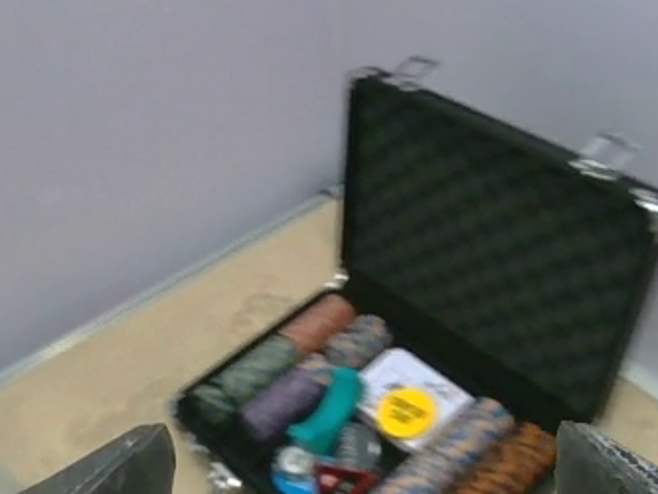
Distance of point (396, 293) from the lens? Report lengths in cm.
72.4
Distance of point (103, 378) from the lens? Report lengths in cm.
76.5
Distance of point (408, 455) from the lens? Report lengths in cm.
61.8
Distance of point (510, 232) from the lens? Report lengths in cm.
59.7
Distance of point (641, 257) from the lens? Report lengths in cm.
50.9
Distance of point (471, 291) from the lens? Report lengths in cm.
65.0
